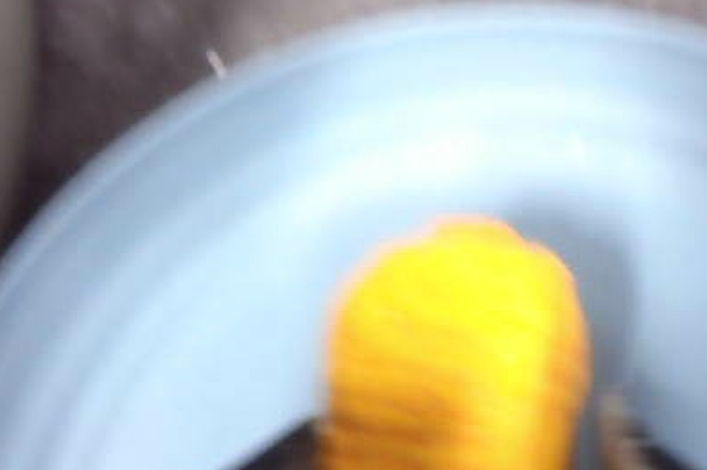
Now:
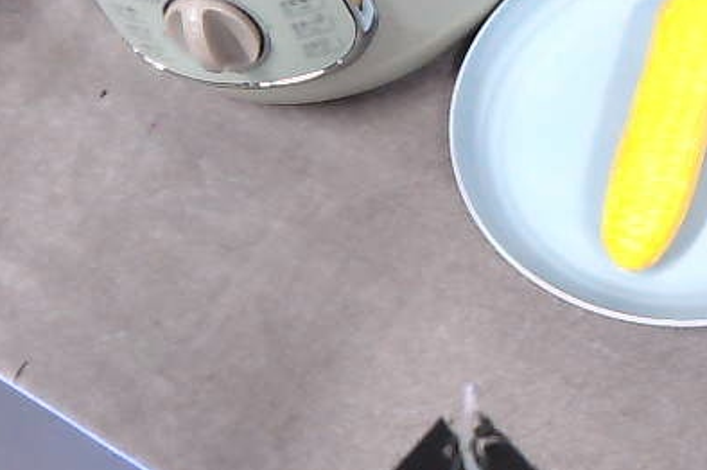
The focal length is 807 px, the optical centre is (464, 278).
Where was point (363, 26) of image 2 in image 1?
out of view
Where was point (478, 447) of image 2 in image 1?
on the gripper
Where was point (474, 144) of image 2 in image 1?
out of view
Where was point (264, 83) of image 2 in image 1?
out of view
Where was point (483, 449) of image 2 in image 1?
on the gripper
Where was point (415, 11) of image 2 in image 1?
out of view
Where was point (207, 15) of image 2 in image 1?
out of view
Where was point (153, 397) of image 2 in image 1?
out of view
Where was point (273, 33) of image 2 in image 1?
out of view
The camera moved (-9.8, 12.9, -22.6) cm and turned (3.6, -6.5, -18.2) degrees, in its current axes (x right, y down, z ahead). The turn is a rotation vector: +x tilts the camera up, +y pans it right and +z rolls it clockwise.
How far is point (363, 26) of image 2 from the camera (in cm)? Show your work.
Same point in image 1: out of view, so can't triangulate
Estimated depth ≈ 34.4 cm
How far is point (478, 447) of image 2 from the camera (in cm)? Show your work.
Same point in image 1: it moves with the camera, so can't triangulate
Estimated depth ≈ 11.6 cm
